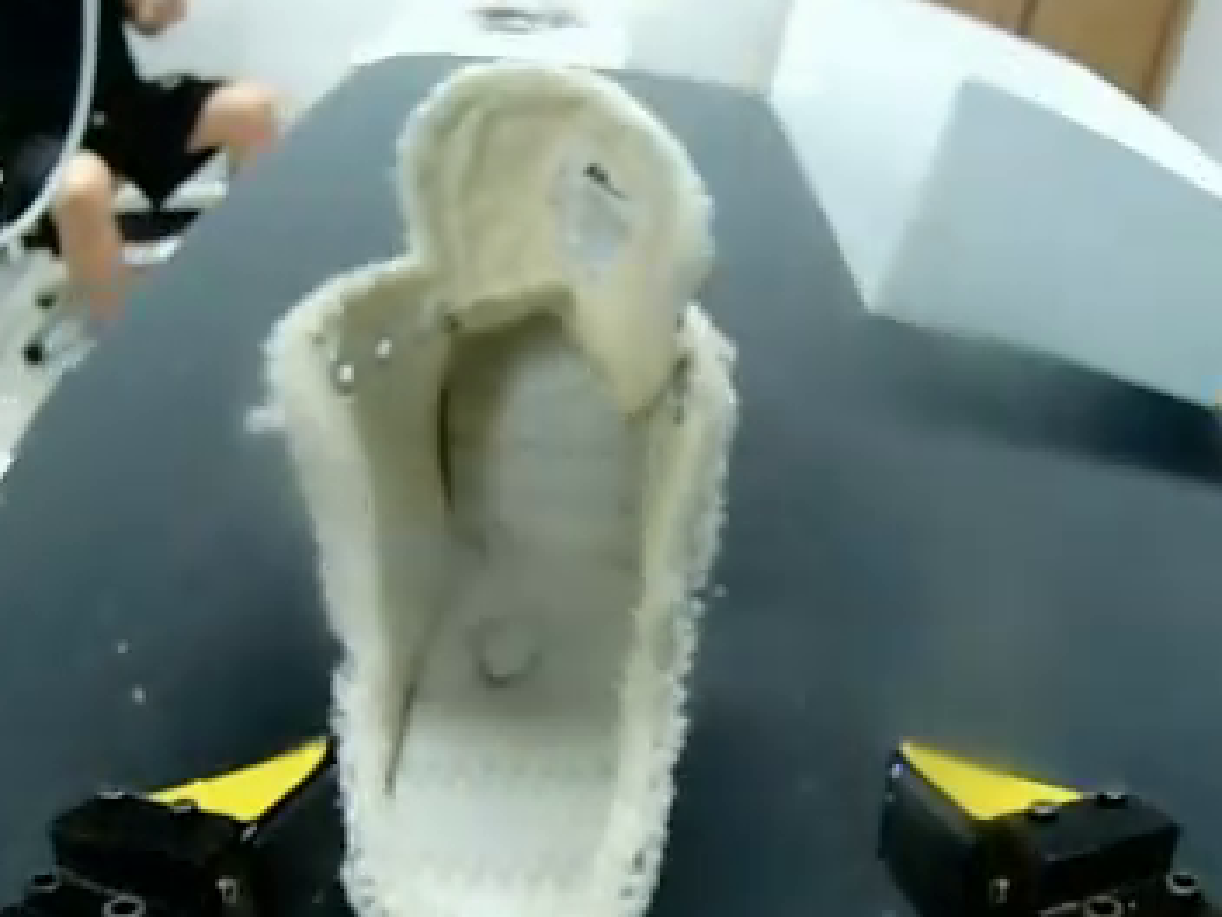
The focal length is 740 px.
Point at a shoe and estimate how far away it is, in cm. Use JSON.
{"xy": [498, 401], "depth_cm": 26.7}
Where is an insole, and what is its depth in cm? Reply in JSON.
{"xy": [505, 765], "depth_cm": 17.8}
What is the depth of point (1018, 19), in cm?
102.3
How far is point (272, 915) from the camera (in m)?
0.08
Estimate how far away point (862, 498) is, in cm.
27.1
